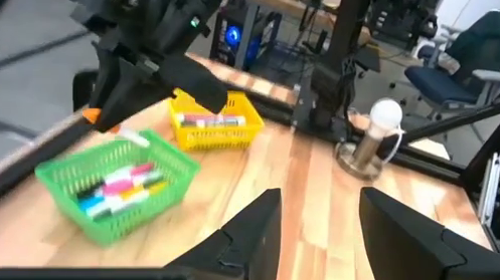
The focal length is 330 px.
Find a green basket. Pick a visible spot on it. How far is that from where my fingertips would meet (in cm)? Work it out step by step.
Where the fingertips would meet: pixel (324, 204), depth ≈ 11.0 cm
Green basket: pixel (68, 174), depth ≈ 39.0 cm
Forward = object depth - fingertip depth = 39.0 - 11.0 = 28.0 cm
Right of the fingertips ≈ -28.2 cm
Down from the fingertips ≈ 1.3 cm
Straight-line distance = sqrt(forward^2 + right^2 + down^2) = sqrt(28.0^2 + (-28.2)^2 + 1.3^2) = 39.8 cm
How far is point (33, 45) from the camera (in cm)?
226.1
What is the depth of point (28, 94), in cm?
184.1
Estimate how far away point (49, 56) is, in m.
2.213
